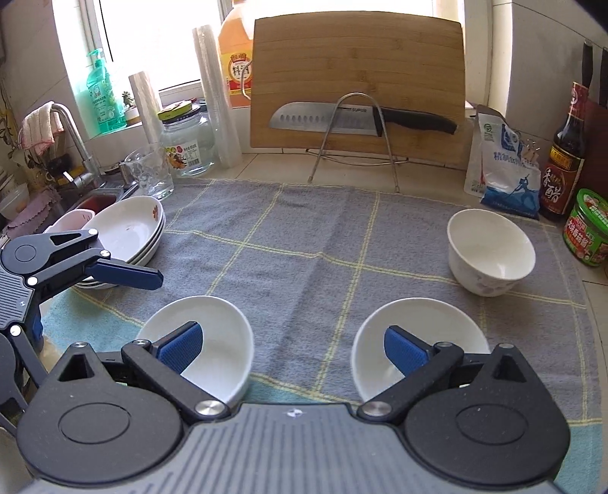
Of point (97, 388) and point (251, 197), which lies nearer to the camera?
Point (97, 388), it seems.

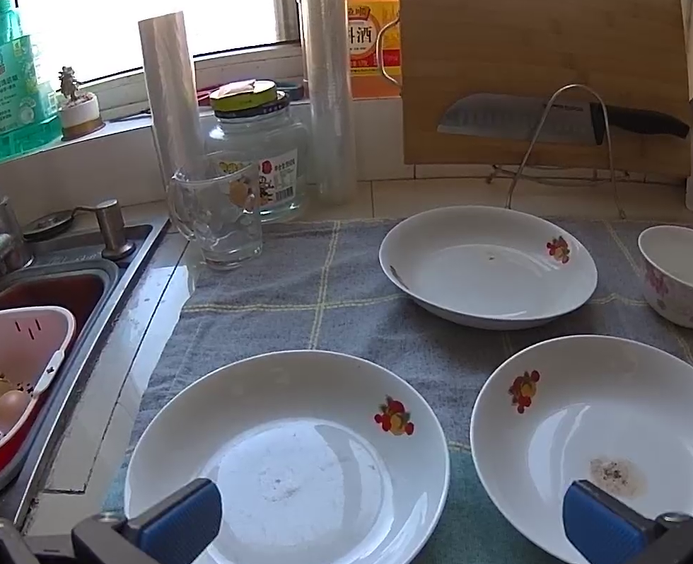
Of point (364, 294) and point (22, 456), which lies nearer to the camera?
Point (22, 456), it seems.

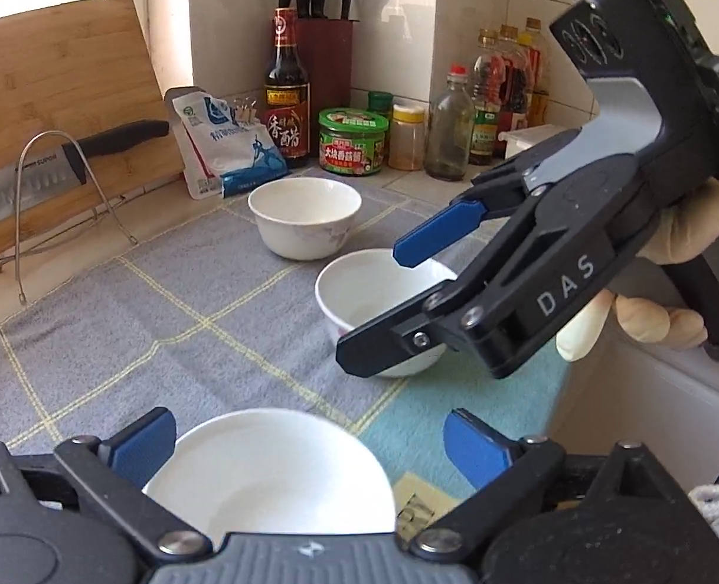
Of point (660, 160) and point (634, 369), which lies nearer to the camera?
Point (660, 160), it seems.

